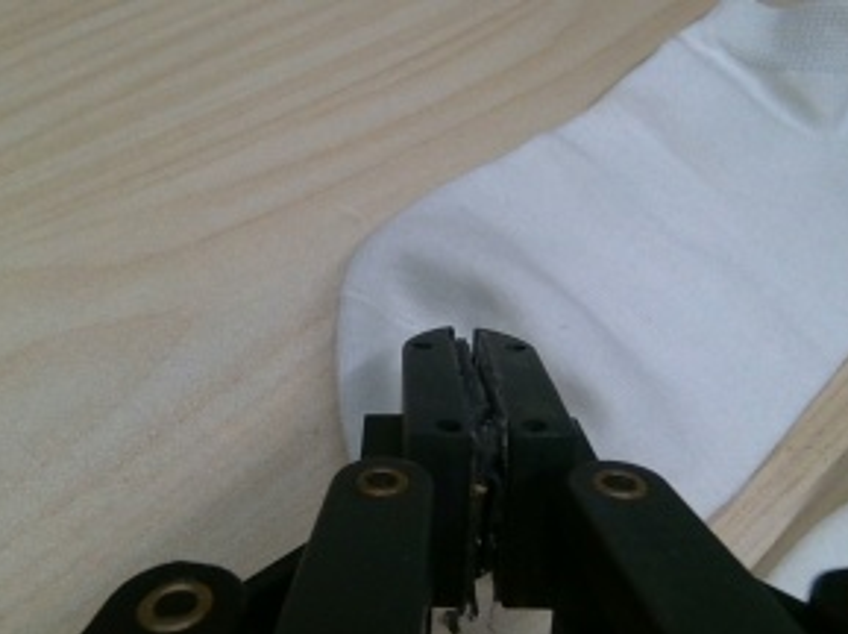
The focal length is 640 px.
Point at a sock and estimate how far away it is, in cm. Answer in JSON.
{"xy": [693, 242], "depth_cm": 14.5}
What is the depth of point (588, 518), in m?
0.07
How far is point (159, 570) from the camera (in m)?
0.06
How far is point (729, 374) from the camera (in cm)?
13.2
